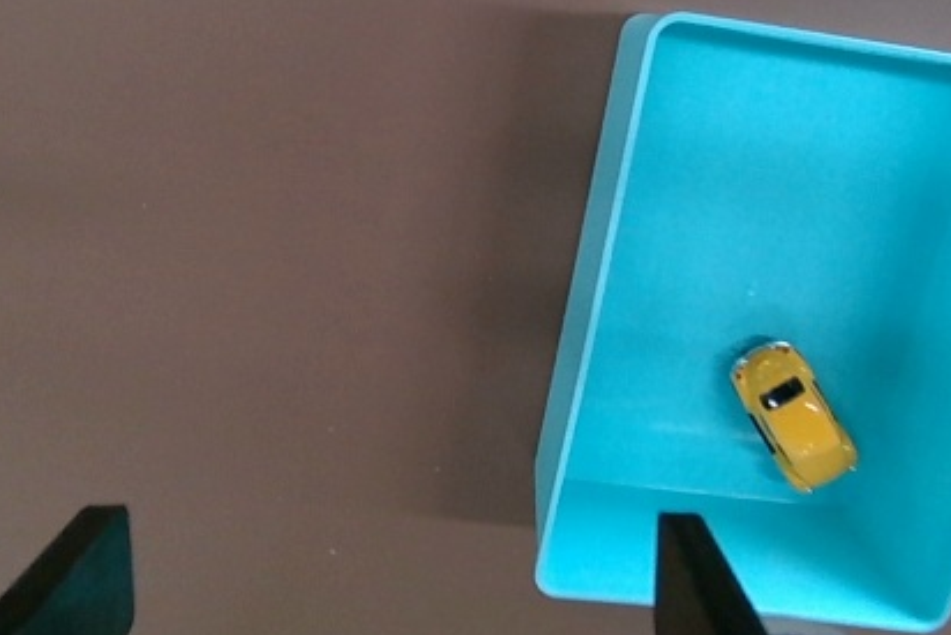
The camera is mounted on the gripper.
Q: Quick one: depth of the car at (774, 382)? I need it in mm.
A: About 531 millimetres
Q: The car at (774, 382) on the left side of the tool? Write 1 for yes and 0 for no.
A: 0
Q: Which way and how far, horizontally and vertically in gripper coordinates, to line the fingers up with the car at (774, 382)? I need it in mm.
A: Right by 201 millimetres; down by 87 millimetres
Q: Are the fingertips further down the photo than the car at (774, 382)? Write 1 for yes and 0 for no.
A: 1
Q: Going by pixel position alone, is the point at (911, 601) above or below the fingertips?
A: Below
